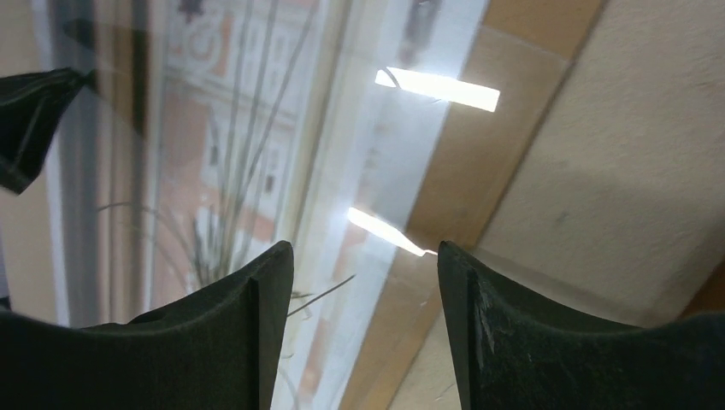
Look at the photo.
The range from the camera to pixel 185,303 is 8.6 centimetres.
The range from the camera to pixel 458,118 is 14.9 centimetres.
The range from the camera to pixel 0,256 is 41.0 centimetres.
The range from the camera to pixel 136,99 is 23.5 centimetres.
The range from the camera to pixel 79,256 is 32.5 centimetres.
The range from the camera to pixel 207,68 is 20.2 centimetres.
